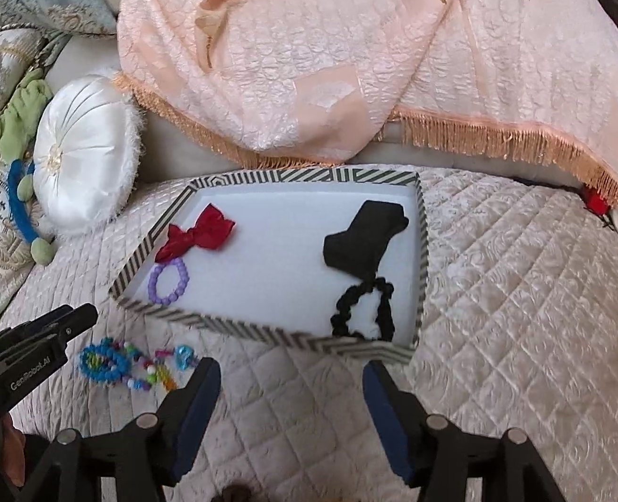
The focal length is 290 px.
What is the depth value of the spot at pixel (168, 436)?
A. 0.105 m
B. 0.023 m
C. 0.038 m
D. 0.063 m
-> D.
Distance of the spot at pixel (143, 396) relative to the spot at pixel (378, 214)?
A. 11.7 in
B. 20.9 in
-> A.
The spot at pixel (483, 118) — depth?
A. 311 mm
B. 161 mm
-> A.
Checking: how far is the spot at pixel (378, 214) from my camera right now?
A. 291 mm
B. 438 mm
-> A.
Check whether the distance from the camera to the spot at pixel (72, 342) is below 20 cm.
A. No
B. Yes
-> A.
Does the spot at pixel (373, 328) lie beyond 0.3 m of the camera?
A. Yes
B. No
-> B.
